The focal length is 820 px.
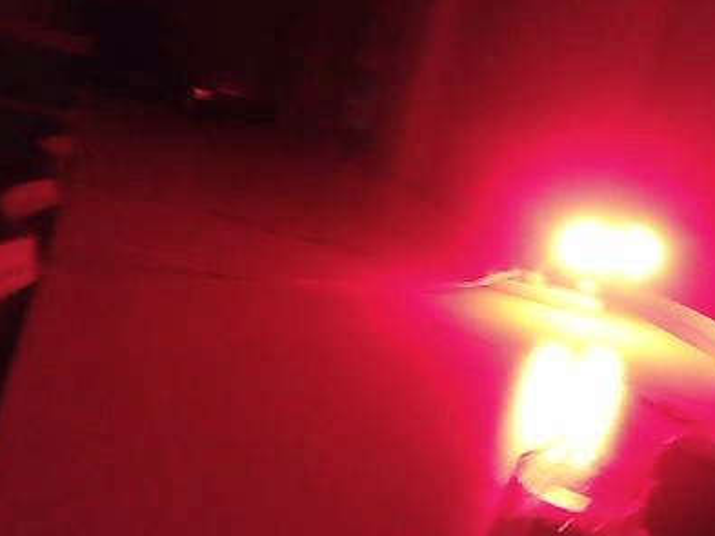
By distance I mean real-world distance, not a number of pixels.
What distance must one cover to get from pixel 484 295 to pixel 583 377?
0.47 m

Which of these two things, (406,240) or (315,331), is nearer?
(315,331)

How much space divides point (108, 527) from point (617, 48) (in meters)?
2.39

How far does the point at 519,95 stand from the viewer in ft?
10.40

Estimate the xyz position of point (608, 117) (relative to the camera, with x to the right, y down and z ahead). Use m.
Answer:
(0.807, -0.486, 2.616)

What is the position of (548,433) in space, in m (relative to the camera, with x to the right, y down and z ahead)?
(0.242, 0.209, 1.055)

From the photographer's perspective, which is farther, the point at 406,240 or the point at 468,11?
the point at 468,11

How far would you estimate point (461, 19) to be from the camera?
3804 millimetres

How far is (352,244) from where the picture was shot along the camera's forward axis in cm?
190.6

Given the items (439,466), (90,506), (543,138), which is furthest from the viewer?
(543,138)

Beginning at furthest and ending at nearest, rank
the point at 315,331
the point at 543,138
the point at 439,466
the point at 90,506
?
1. the point at 543,138
2. the point at 315,331
3. the point at 439,466
4. the point at 90,506

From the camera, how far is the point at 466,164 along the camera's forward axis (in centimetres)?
331.9

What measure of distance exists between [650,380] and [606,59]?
1605mm

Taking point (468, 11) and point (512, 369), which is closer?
point (512, 369)

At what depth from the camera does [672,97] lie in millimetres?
2383

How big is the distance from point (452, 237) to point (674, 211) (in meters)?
0.65

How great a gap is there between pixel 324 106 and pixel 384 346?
3016mm

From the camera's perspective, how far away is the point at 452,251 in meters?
2.04

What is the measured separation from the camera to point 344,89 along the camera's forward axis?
422.8 centimetres

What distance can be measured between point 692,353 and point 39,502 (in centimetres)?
130.7

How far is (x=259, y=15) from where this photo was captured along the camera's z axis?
13.674 ft

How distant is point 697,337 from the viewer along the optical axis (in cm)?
177.6

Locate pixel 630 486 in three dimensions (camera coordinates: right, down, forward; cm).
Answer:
(30.7, 24.5, 94.2)
